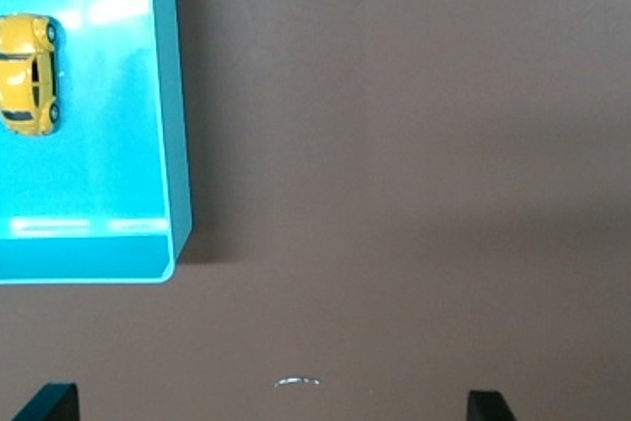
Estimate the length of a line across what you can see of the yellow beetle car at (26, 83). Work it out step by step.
Real size ≈ 10.3 cm
Edge pixels: (26, 14), (26, 134)
Size in pixels = 134 − 14 = 120 px
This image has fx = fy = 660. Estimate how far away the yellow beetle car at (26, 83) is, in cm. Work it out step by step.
Depth = focal length × real size ÷ size in pixels = 660 × 10.3 ÷ 120 = 56.7 cm
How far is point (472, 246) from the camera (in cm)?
59.5
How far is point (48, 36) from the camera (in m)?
0.56
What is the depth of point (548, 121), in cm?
57.0
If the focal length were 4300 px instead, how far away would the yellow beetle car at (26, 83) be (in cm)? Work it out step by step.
Depth = focal length × real size ÷ size in pixels = 4300 × 10.3 ÷ 120 = 369.1 cm
